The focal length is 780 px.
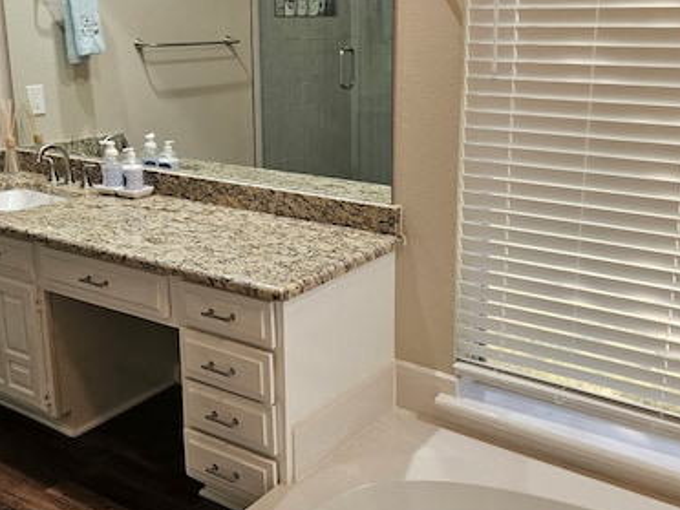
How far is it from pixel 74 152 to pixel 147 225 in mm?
867

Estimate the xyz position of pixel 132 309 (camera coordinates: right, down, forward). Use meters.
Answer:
(-0.59, 0.15, 2.25)

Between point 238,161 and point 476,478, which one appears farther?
point 238,161

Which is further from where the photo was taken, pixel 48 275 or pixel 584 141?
pixel 48 275

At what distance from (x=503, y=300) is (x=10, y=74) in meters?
2.27

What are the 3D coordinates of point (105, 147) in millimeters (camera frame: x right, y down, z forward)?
(-880, -408, 2938)

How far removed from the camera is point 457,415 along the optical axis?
2.29m

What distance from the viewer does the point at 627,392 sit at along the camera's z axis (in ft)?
6.63

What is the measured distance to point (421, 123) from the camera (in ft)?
7.07

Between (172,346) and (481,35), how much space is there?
1761 mm

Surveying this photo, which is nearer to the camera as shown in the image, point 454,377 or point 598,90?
point 598,90

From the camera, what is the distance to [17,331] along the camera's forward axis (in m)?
2.64

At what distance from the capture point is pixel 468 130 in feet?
6.90

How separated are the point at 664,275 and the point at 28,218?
1.94 m

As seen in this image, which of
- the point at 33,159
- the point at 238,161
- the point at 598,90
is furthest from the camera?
the point at 33,159

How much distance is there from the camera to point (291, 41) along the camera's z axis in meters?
2.47

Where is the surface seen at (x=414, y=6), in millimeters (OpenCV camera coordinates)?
(204, -684, 2085)

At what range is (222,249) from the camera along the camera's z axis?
2.19m

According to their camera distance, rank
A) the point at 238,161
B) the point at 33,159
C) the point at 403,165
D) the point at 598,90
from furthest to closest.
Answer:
the point at 33,159 > the point at 238,161 > the point at 403,165 > the point at 598,90

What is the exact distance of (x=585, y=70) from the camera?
1.88m

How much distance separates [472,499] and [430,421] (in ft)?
1.19

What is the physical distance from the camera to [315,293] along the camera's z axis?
2027mm

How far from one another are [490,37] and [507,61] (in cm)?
8
